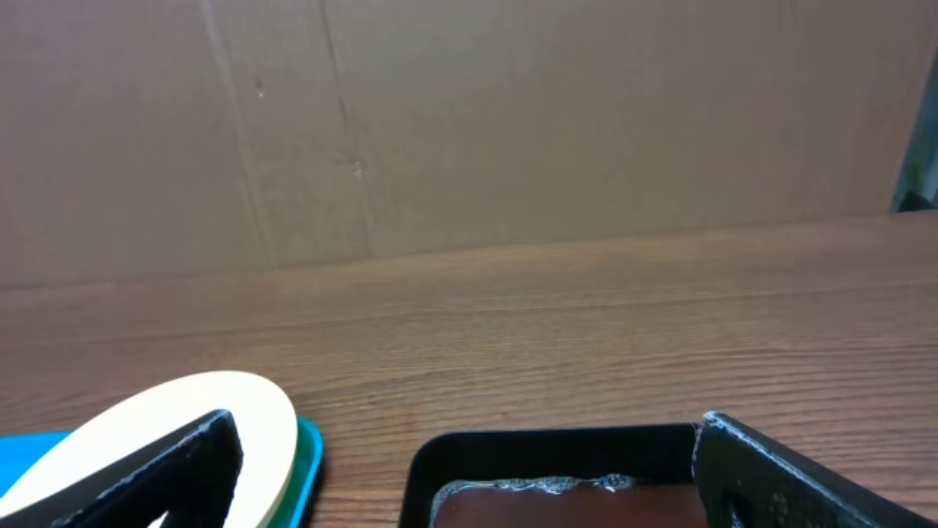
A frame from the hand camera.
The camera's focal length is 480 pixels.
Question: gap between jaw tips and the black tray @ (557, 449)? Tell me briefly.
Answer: The black tray @ (557, 449) is located 20.3 centimetres from the end effector's fingertips.

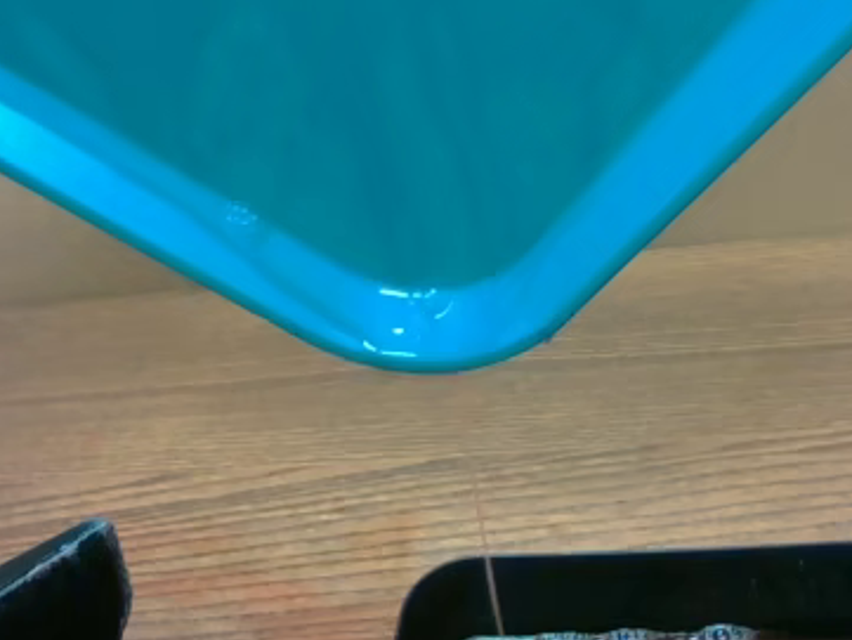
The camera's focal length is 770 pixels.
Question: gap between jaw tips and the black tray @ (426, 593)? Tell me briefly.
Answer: The black tray @ (426, 593) is located 19.5 centimetres from the end effector's fingertips.

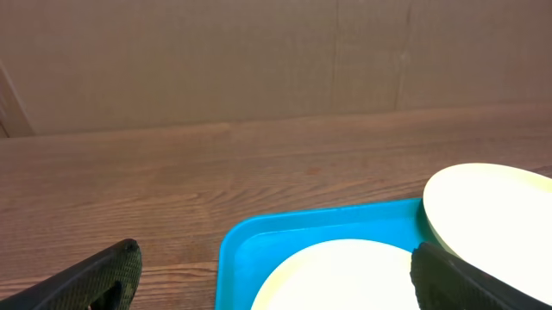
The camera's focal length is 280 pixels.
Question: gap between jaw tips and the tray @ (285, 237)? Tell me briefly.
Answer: The tray @ (285, 237) is located 23.2 centimetres from the end effector's fingertips.

